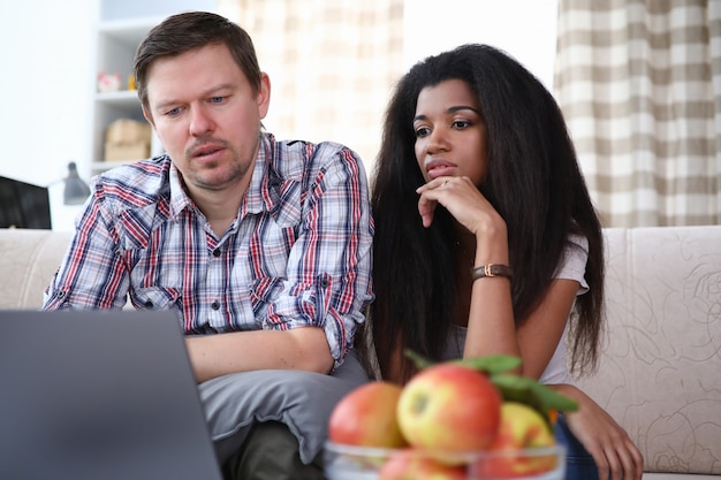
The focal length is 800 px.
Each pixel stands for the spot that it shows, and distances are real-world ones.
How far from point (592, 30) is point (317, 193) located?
90.0 inches

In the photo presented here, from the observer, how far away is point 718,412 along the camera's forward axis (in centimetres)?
168

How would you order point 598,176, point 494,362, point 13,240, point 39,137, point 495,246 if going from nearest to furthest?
point 494,362 < point 495,246 < point 13,240 < point 598,176 < point 39,137

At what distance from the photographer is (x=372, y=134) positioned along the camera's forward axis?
11.4 ft

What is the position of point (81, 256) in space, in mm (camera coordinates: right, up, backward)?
(-496, -29, -1420)

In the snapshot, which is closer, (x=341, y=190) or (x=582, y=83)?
(x=341, y=190)

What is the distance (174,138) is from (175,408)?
0.86 metres

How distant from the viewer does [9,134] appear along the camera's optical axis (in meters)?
3.80

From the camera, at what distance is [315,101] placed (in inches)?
140

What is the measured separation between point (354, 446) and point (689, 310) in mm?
1431

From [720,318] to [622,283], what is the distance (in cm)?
21

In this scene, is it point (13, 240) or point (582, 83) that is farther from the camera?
point (582, 83)

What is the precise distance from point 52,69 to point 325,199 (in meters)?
2.99

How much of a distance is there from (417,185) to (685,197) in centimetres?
196

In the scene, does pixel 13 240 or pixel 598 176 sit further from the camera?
pixel 598 176

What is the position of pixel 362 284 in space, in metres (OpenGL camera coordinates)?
(0.00, -0.08, -1.35)

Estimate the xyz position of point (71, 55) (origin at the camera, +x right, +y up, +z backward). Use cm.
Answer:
(-143, 92, -397)

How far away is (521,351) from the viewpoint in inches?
53.7

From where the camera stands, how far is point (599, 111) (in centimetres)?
329

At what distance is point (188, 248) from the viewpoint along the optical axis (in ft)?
4.73

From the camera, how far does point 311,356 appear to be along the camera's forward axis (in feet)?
3.95

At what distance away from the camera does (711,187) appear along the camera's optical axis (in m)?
3.17

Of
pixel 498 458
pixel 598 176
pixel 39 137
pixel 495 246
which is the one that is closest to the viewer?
pixel 498 458
